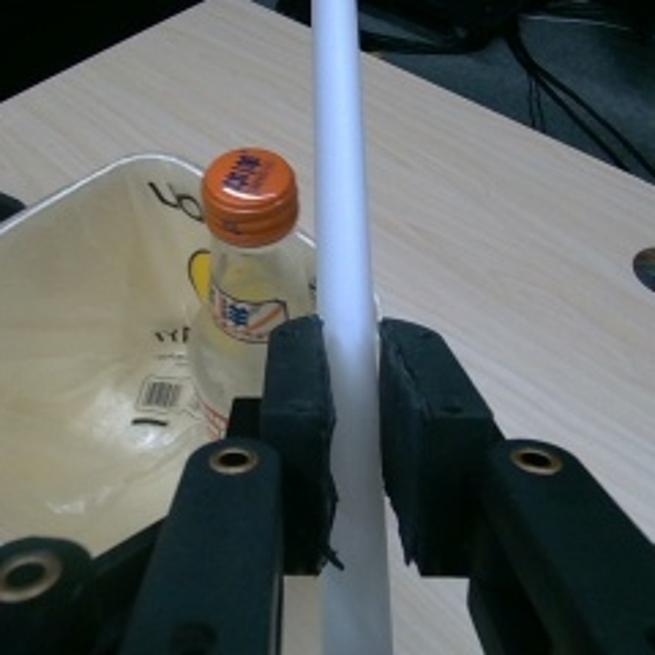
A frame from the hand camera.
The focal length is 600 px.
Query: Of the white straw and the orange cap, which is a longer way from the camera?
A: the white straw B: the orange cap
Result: B
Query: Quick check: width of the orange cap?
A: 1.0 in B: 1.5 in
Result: A
